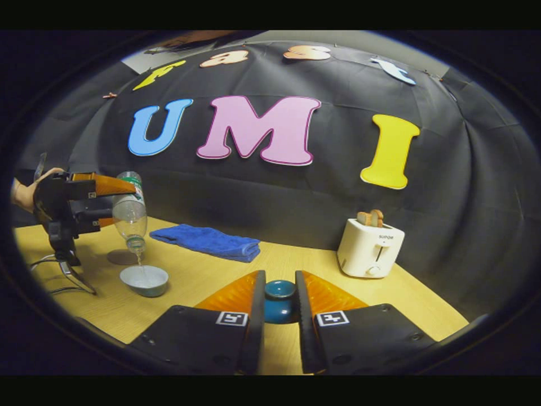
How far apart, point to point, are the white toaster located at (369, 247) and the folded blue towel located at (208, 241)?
43.2 centimetres
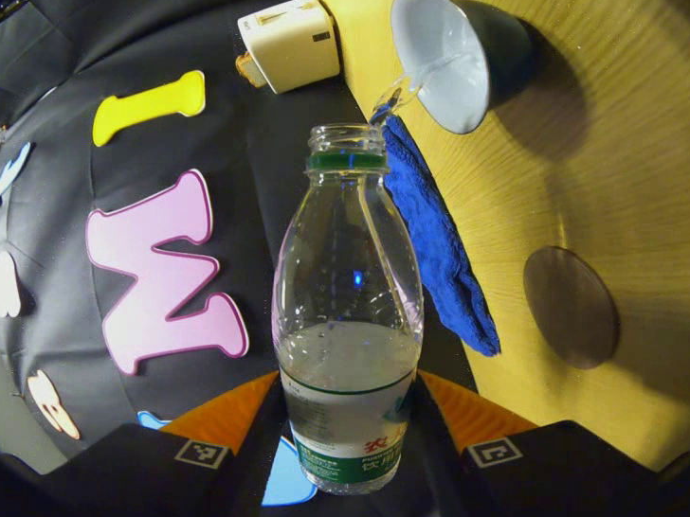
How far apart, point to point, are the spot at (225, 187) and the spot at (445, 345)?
48.3 centimetres
